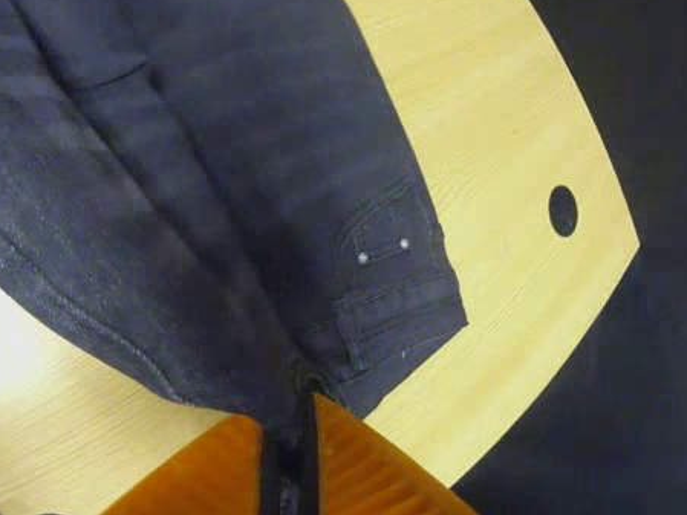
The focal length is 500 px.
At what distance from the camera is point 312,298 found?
262 millimetres

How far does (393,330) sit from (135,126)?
196 mm

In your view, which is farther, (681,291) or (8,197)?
(681,291)

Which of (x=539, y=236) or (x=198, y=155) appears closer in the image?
(x=198, y=155)

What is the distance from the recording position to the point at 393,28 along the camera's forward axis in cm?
31.9

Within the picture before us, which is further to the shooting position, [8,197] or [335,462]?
[8,197]

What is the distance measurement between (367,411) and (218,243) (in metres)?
0.155

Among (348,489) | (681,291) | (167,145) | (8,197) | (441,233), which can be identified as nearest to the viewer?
(348,489)

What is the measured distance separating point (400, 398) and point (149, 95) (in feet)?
0.839

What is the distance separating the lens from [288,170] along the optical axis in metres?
0.249

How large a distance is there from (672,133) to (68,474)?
0.549 meters

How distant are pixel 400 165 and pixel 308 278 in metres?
0.101

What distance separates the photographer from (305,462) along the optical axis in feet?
0.346

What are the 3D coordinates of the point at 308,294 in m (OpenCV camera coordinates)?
(-0.018, 0.022, 0.260)

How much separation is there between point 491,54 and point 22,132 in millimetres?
367

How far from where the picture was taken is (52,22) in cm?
17.3

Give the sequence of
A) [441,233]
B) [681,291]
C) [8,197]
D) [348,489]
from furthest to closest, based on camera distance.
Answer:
[681,291]
[441,233]
[8,197]
[348,489]

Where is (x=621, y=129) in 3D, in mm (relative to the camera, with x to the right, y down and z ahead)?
(288, -135, 426)

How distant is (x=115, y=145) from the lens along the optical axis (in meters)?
0.195

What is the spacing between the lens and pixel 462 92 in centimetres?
35.4

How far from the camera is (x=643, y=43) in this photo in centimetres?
33.6

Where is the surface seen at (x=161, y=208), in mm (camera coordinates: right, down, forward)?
(-80, -23, 205)

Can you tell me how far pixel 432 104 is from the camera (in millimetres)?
335
